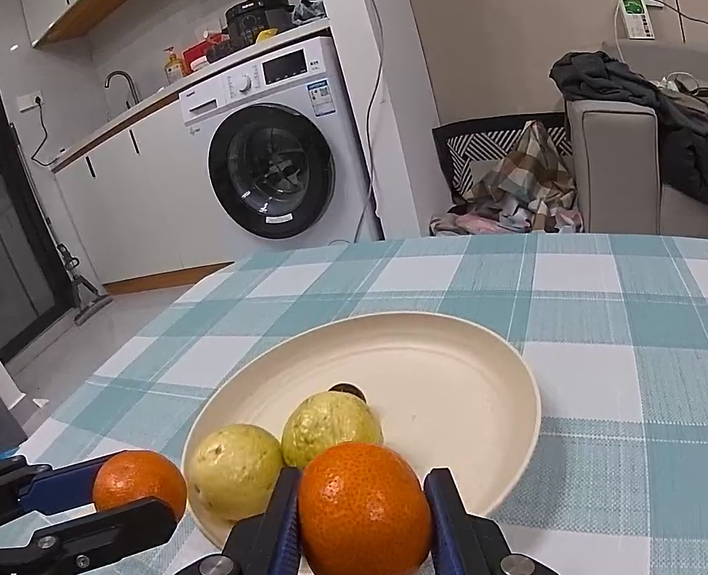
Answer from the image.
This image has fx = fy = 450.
What's the camera's distance to pixel (233, 127)? 150 centimetres
Of pixel (270, 10) and pixel (441, 522), which lies nearer to the camera? pixel (441, 522)
Let me know the depth of pixel (609, 39). 138 centimetres
Tell me the distance from the camera to pixel (659, 414). 20 centimetres
farther from camera: pixel (342, 570) than pixel (479, 362)? no
Pixel (609, 39) is how far from pixel (342, 570)? 199 centimetres
